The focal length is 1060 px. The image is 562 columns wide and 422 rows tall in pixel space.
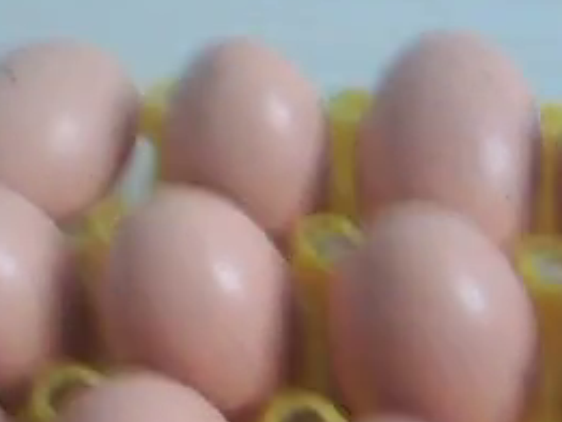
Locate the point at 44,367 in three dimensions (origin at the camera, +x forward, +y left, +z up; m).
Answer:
(0.219, 0.050, -0.033)

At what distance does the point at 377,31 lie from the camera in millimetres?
371

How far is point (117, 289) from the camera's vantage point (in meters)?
0.209

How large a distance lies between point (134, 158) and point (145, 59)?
0.105m

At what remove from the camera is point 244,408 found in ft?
0.693

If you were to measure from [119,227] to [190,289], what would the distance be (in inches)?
0.87

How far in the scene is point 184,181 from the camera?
246mm

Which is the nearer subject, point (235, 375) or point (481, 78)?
point (235, 375)

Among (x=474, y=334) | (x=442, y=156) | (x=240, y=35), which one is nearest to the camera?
(x=474, y=334)

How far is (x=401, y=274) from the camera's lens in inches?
7.90

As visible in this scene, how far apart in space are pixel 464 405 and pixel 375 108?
0.077m

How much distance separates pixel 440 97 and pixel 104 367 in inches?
3.69

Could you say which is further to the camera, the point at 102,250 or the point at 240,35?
the point at 240,35

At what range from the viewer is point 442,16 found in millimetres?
375

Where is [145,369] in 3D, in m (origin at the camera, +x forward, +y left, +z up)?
(0.208, 0.027, -0.031)

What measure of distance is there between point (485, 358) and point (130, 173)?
0.362 ft

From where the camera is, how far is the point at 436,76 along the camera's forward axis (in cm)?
24.0

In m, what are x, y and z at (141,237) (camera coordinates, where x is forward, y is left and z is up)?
(0.209, 0.028, -0.005)

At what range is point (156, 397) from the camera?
183mm

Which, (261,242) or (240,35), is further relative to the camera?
(240,35)

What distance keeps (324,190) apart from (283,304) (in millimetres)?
44

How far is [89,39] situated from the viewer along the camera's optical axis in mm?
377

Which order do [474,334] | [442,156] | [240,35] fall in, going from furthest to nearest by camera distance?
[240,35] > [442,156] > [474,334]
